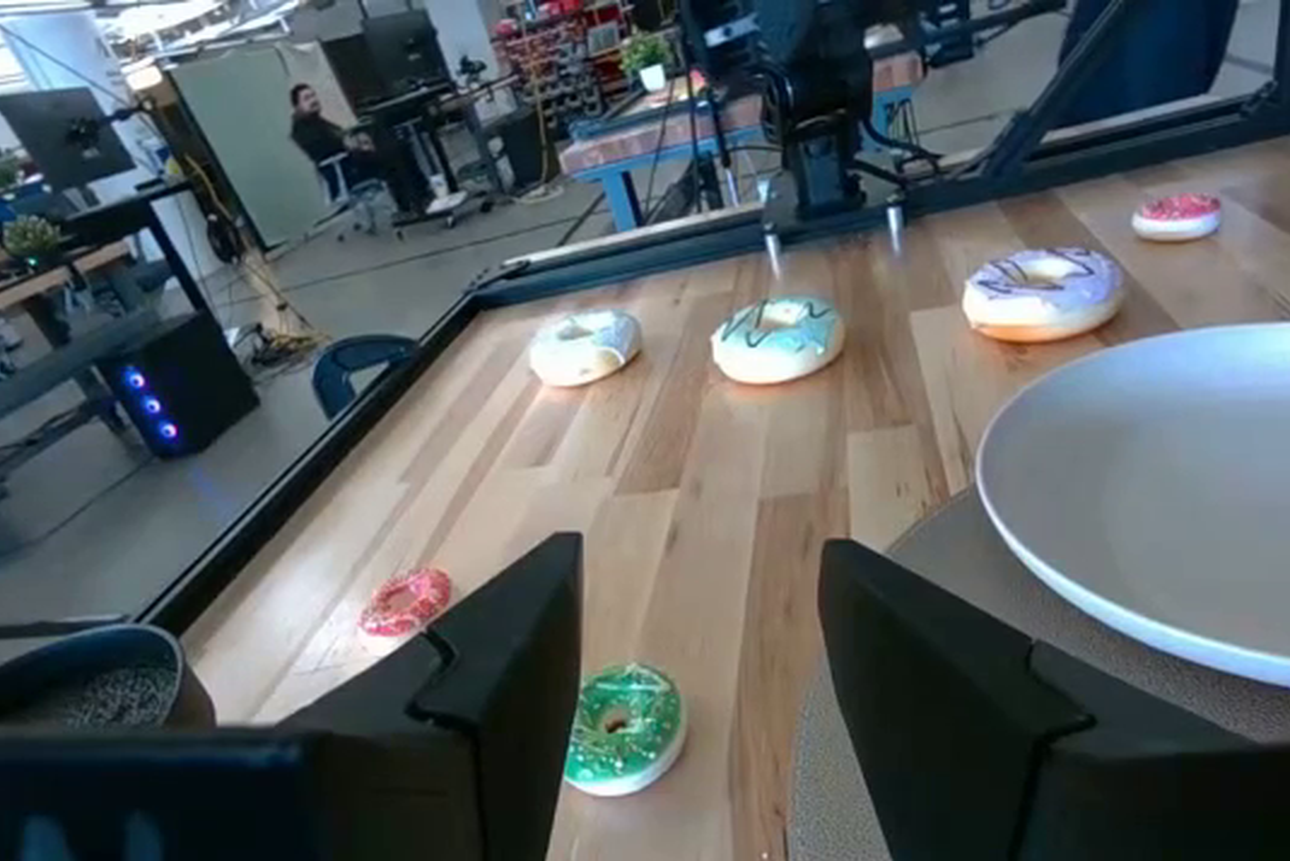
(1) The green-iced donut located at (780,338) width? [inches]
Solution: It measures about 3.3 in.
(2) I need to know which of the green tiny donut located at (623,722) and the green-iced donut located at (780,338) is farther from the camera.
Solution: I think the green-iced donut.
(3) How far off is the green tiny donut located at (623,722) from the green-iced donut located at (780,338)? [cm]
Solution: 28.6 cm
